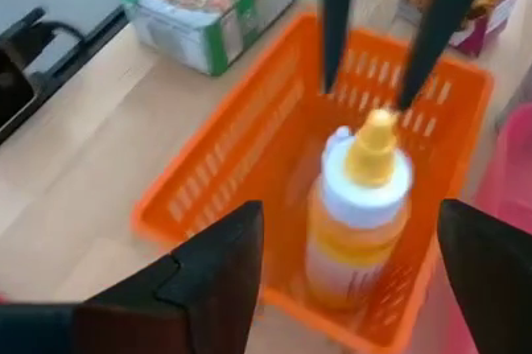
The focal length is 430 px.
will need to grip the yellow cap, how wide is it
1.2 cm
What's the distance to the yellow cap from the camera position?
12.1 cm
